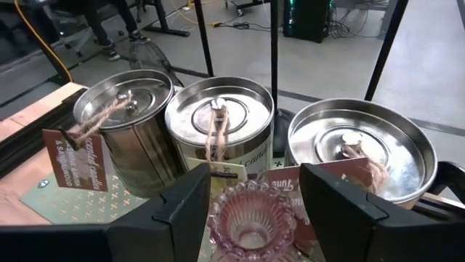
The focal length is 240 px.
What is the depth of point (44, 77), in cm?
241.1
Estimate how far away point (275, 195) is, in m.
0.107
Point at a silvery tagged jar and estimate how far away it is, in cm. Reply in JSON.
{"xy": [245, 97], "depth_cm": 17.8}
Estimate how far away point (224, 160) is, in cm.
14.0
